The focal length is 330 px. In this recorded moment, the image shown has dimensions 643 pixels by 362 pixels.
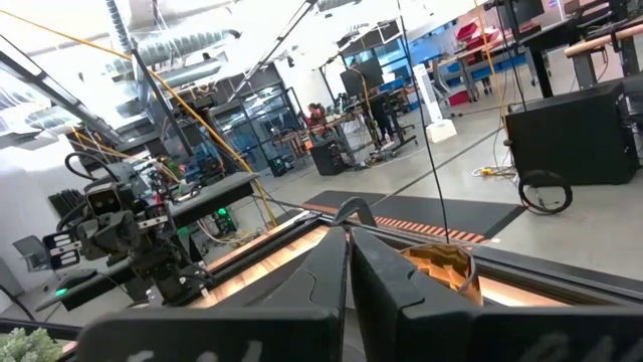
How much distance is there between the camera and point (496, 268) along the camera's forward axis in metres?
0.388

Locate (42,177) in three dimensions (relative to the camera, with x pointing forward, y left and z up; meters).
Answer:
(4.636, 3.997, 0.077)

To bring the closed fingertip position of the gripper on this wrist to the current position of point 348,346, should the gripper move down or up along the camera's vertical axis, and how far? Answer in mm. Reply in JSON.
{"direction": "down", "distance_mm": 175}

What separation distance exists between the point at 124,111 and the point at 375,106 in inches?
139.90

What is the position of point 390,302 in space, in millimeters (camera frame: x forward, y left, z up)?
(62, -14, -23)

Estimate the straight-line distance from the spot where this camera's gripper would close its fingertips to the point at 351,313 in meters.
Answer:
0.374

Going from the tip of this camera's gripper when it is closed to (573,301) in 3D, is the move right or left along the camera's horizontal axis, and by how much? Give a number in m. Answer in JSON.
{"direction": "right", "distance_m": 0.245}

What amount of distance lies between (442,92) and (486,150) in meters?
2.416

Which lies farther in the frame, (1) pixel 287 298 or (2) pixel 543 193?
(2) pixel 543 193

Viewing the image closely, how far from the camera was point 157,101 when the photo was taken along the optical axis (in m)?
1.040

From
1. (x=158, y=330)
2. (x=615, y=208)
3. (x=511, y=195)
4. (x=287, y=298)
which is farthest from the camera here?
(x=511, y=195)

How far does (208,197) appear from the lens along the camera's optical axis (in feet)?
3.716

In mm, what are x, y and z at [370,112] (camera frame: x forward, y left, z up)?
(4510, -706, 981)

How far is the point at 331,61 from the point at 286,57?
750mm

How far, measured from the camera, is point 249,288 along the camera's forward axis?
0.604 m

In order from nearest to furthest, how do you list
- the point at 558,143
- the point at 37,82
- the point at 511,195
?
1. the point at 558,143
2. the point at 511,195
3. the point at 37,82

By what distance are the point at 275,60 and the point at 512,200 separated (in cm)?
444.1

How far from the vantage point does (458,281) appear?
10.76 inches

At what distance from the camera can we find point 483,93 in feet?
18.555

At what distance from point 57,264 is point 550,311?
646 millimetres

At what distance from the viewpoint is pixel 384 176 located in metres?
3.918

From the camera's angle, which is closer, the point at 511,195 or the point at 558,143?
the point at 558,143

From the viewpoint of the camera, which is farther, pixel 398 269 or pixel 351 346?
pixel 351 346

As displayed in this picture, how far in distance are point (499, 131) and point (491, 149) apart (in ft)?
1.811

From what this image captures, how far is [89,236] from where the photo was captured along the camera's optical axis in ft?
1.564

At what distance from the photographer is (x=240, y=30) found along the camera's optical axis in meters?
4.446

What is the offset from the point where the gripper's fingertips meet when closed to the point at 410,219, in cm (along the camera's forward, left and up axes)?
(247.1, -71.3, -27.5)
